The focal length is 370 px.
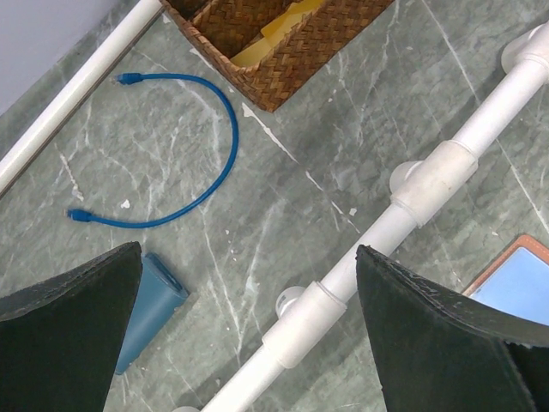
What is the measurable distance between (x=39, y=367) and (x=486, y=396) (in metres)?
0.09

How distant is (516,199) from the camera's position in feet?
1.04

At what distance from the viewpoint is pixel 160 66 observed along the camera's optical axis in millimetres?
467

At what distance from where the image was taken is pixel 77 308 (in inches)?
3.79

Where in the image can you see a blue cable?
(234, 135)

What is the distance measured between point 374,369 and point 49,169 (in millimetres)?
455

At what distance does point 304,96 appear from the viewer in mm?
397

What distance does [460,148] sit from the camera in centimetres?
27.9

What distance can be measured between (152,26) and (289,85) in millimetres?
237

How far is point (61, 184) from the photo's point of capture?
46.4 cm

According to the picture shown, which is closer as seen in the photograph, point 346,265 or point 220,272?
point 346,265

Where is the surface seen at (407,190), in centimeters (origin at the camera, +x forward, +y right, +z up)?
(28.3, 10.1, 1.2)

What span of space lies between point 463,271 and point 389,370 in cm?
23.9

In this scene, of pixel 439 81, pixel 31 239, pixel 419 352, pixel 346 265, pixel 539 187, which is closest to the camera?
pixel 419 352

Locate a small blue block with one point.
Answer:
[153,309]

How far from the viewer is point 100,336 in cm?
11.1

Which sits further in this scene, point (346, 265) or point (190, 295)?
point (190, 295)

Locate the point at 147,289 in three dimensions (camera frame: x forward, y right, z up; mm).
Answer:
(359, -125, -82)

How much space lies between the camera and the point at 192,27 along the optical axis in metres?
0.36
